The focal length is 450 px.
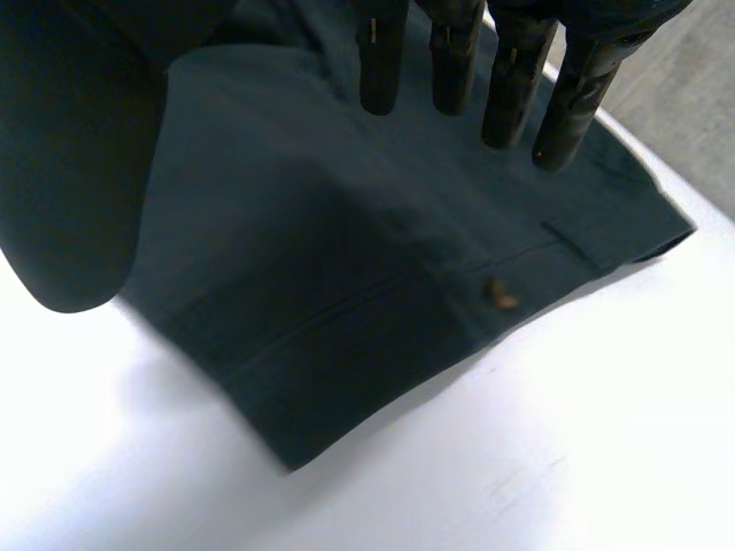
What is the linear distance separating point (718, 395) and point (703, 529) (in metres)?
0.11

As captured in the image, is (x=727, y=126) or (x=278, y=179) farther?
(x=727, y=126)

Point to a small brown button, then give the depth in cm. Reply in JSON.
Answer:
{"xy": [502, 296], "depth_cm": 24.1}

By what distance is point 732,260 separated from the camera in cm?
46.9

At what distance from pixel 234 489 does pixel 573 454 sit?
0.516 ft

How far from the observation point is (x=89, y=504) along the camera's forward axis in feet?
0.43

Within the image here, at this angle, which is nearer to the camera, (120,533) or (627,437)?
(120,533)

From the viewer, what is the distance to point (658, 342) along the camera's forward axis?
304mm

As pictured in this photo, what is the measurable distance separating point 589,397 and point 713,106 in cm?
50.9

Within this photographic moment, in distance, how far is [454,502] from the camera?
17.3 cm

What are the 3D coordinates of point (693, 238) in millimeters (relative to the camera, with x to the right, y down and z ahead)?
(339, -35, 461)

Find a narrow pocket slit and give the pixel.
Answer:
(569,243)

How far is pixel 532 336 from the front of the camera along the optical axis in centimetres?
25.2

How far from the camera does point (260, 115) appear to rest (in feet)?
0.84

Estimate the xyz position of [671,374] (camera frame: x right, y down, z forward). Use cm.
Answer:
(19.8, 6.6, 28.8)

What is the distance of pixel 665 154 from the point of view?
596 millimetres

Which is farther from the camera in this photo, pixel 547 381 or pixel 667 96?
pixel 667 96

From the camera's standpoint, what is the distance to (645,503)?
21.4 centimetres

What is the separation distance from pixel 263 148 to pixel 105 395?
14.7cm
